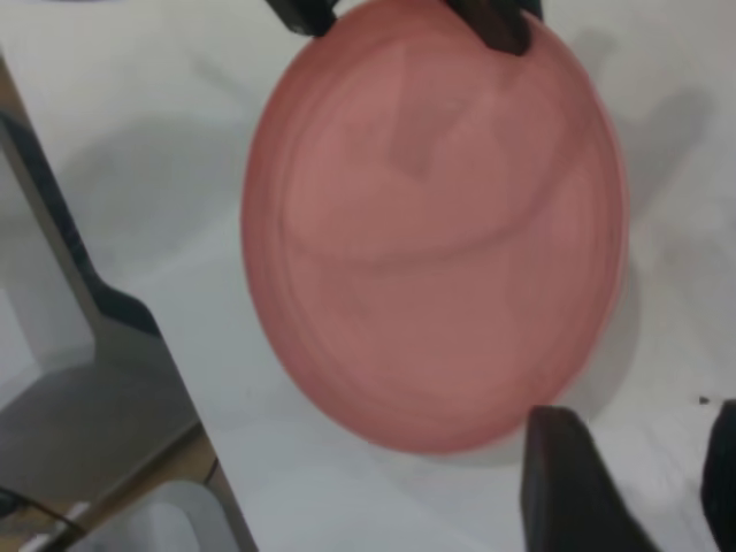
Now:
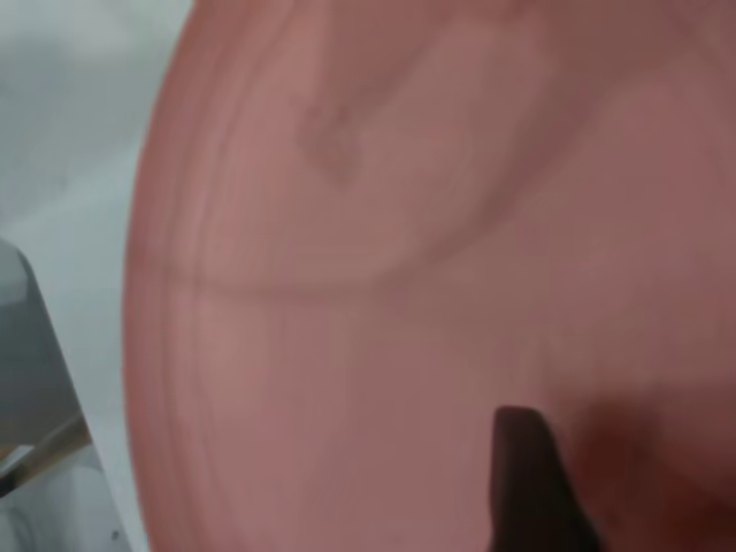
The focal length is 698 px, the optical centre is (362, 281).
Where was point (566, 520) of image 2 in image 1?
on the gripper
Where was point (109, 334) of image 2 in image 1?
[223, 361]
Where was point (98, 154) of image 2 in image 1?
[204, 221]
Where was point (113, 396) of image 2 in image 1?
[229, 410]
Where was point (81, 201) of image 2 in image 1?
[192, 259]
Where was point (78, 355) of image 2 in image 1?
[198, 380]
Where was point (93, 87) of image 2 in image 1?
[197, 169]
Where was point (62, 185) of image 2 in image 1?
[176, 247]
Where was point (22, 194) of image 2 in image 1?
[143, 256]
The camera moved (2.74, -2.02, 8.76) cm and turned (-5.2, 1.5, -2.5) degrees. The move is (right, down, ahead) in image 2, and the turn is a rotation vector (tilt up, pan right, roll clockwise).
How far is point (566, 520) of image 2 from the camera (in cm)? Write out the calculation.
In image 1: it moves with the camera, so can't triangulate
Depth ≈ 8.8 cm
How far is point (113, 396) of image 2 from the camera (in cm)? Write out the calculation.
In image 1: (229, 410)
Lens distortion: small
With the camera's turn undone = (229, 410) rotated by (5.2, -1.5, 2.5) degrees = (208, 340)
Parallax in x = 208 - 113 = 95 px
Pixels from centre = 208 - 362 = -154 px
Depth = (focal length · move right - pixels from centre · move ahead) / parallax = (698 · 2.74 - (-154) · 8.76) / 95 = (1912.52 - (-1349.04)) / 95 = 3261.56 / 95 = 34.3 cm
